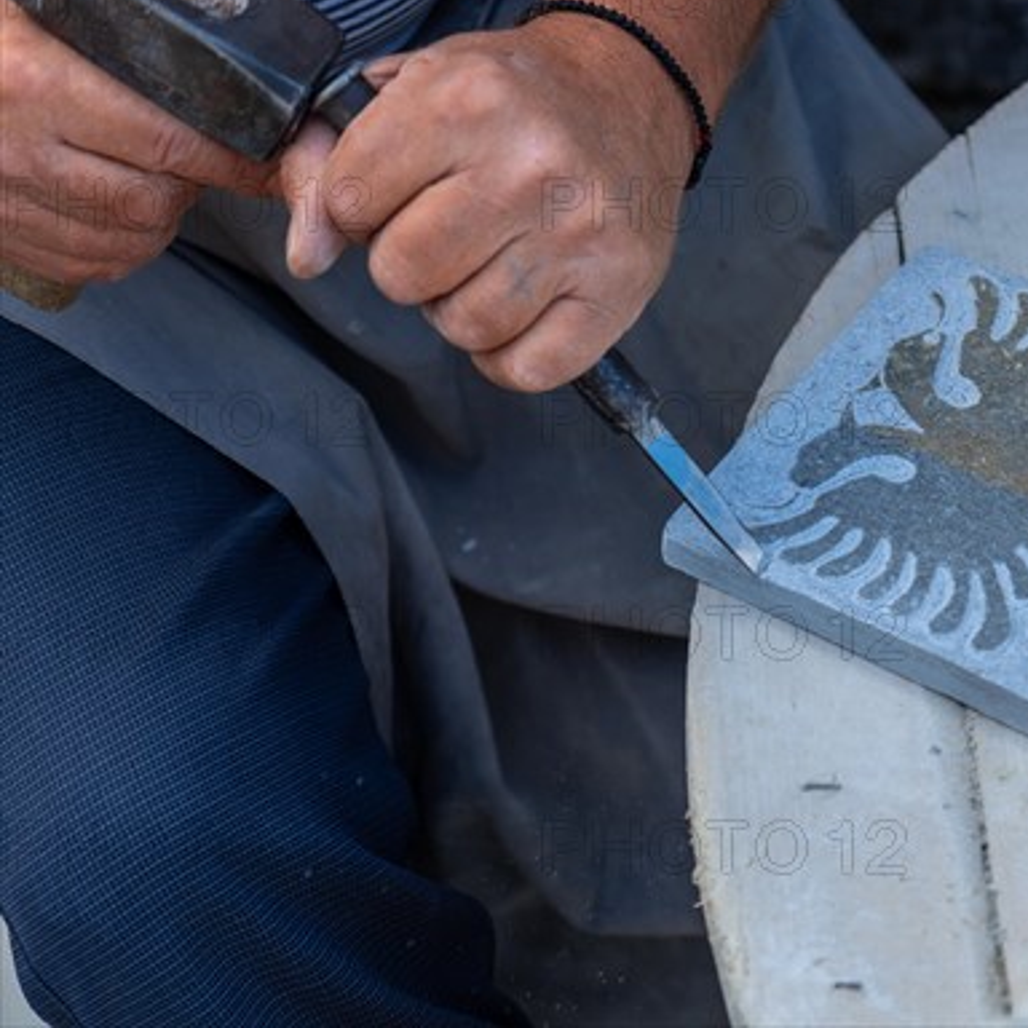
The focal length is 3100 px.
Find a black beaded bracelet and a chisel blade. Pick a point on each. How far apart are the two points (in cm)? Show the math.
Black beaded bracelet: at (657, 54), depth ≈ 80.9 cm
Chisel blade: at (700, 493), depth ≈ 74.9 cm
Offset in the image plane ≈ 11.5 cm
Depth offset = 80.9 − 74.9 = 6.0 cm
Straight-line distance = √(offset in the image plane² + depth offset²) = √(11.5² + 6.0²) = 13.0 cm
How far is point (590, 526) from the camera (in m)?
0.954
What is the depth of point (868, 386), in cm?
78.4
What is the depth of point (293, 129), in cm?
72.2
